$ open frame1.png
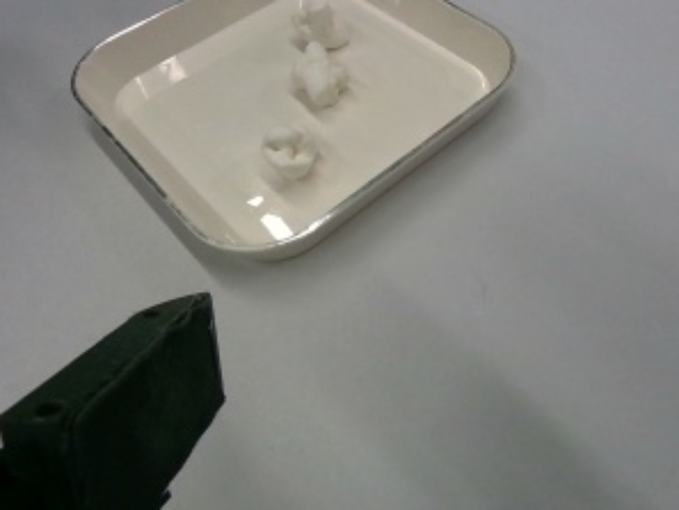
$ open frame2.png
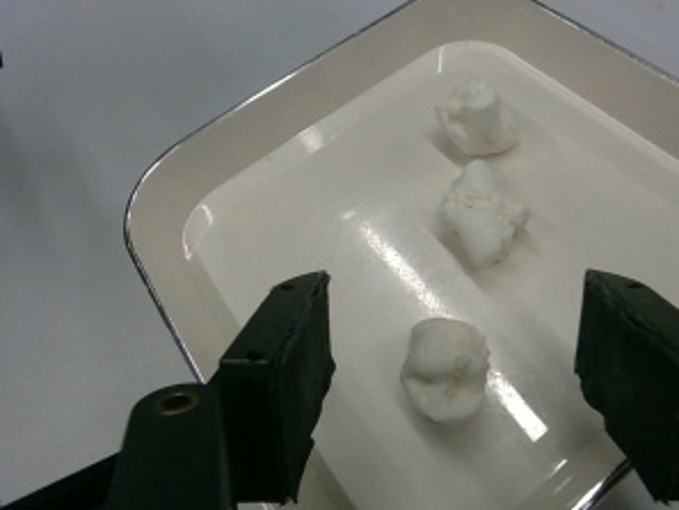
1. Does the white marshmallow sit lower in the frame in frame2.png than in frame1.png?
Yes
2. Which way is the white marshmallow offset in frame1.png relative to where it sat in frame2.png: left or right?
Left
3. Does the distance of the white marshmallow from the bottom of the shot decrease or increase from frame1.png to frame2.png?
Decrease
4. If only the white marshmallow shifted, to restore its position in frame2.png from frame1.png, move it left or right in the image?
Right
